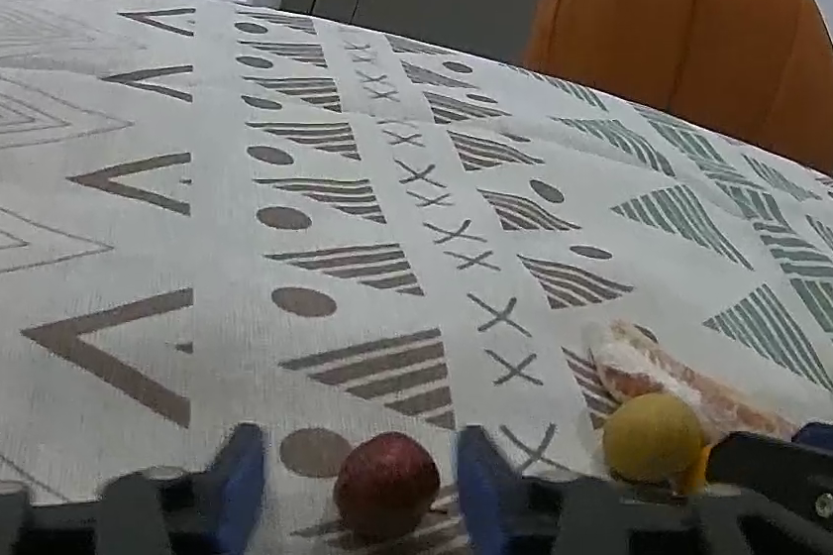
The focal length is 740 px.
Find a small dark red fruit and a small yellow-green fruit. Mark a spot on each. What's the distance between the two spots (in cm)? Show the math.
Small dark red fruit: at (384, 490), depth ≈ 15.4 cm
Small yellow-green fruit: at (655, 440), depth ≈ 19.2 cm
Gap across the image ≈ 7.7 cm
Depth gap = 19.2 − 15.4 = 3.8 cm
Distance = √(gap across the image² + depth gap²) = √(7.7² + 3.8²) = 8.6 cm
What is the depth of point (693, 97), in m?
0.79
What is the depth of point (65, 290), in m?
0.19
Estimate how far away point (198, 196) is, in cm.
24.6
